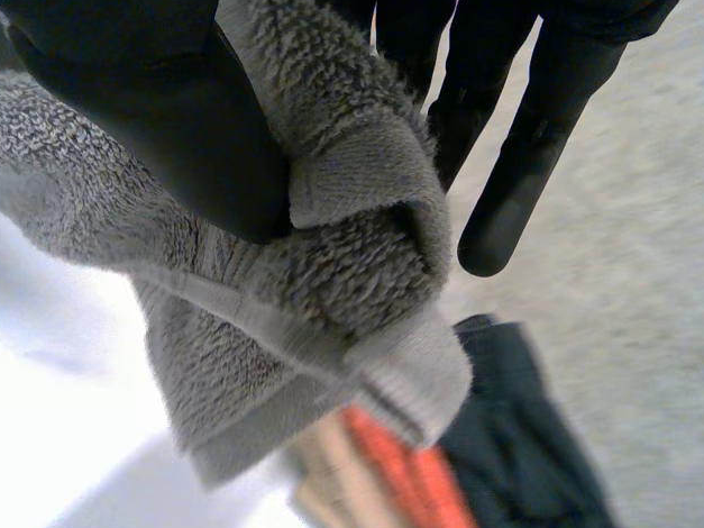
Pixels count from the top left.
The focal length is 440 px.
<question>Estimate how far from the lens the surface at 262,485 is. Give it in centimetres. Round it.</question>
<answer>35 centimetres</answer>
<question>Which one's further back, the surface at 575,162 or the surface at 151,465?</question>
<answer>the surface at 575,162</answer>
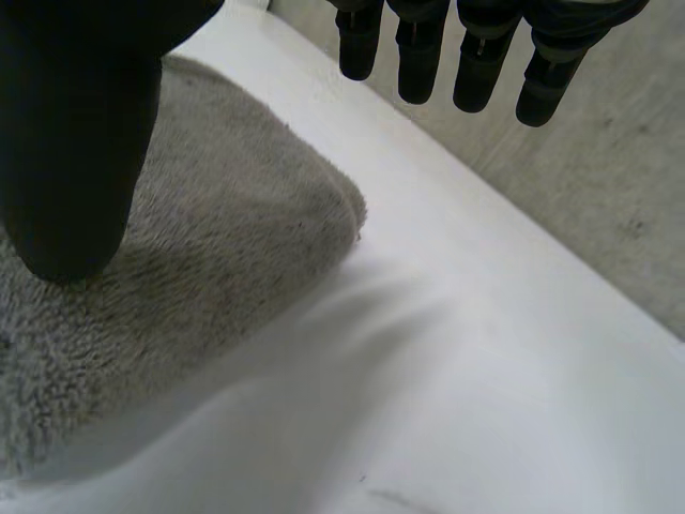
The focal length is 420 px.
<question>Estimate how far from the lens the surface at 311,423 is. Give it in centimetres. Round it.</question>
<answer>18 centimetres</answer>
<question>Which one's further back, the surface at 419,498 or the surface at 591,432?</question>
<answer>the surface at 591,432</answer>
